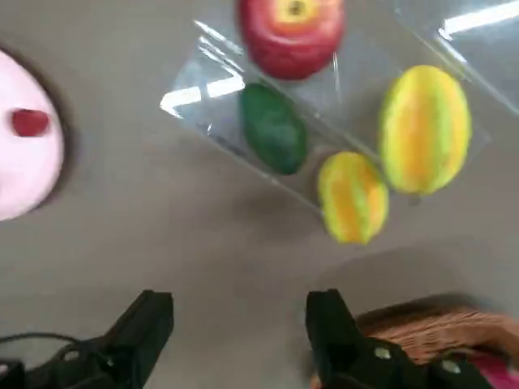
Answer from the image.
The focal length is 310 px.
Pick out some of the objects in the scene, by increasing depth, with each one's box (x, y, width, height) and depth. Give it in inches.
1. red apple: [238, 0, 107, 80], 8.0 in
2. green avocado: [240, 83, 67, 92], 11.5 in
3. red strawberry: [11, 109, 39, 28], 12.9 in
4. pink plate: [0, 51, 64, 169], 14.1 in
5. clear plastic bag: [161, 0, 288, 209], 14.6 in
6. brown wicker basket: [360, 308, 159, 58], 18.1 in

